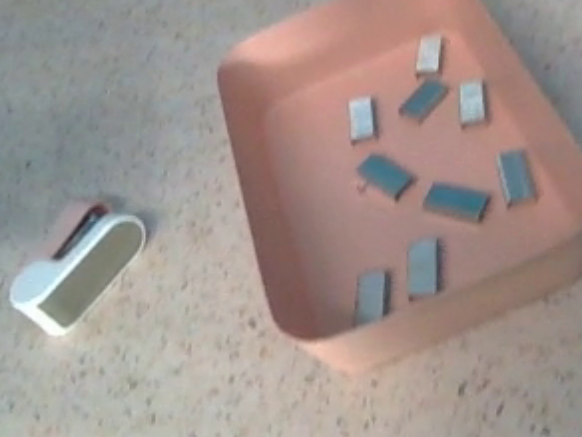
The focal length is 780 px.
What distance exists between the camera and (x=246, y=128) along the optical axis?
0.395 meters

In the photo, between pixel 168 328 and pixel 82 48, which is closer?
pixel 168 328

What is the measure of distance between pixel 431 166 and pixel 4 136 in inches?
11.17

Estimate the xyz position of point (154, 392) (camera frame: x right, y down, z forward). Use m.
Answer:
(-0.058, 0.074, 0.352)

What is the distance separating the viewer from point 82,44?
1.737 ft

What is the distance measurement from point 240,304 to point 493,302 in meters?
0.118

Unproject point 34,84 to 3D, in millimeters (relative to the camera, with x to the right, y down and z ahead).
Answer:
(-169, -89, 521)

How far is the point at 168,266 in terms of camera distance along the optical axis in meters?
0.389

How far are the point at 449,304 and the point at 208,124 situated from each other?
0.661ft

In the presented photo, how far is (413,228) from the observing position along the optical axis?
0.345 meters

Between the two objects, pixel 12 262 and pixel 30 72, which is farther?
pixel 30 72

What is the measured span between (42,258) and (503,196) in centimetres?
22.5

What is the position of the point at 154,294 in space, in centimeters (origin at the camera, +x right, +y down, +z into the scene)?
(-6.4, 3.5, 38.3)

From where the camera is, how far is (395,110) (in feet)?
1.270

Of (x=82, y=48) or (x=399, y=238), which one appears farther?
(x=82, y=48)

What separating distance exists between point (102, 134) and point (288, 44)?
0.134 m

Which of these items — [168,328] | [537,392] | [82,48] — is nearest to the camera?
[537,392]

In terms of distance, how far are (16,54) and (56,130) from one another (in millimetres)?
104

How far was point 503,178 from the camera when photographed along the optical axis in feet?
1.104

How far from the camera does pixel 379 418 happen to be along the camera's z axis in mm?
306

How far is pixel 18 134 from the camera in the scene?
49.7cm

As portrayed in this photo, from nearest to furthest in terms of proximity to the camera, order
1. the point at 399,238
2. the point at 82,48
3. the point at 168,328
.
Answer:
the point at 399,238 < the point at 168,328 < the point at 82,48

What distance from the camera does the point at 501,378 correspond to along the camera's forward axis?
0.295 m
